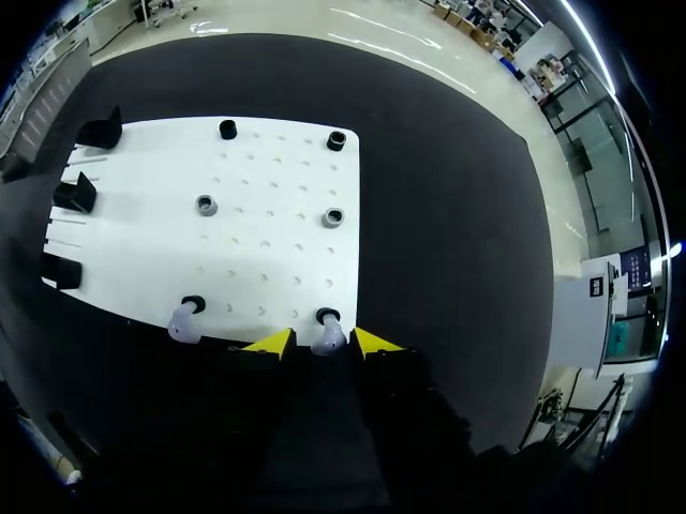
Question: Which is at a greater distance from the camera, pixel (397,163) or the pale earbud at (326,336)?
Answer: Given pixel (397,163) and the pale earbud at (326,336), the farther one from the lens is pixel (397,163).

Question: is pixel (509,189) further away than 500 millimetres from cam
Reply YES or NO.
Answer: NO.

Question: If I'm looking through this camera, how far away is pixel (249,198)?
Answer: Pixel (249,198) lies at roughly 138 millimetres from the camera.

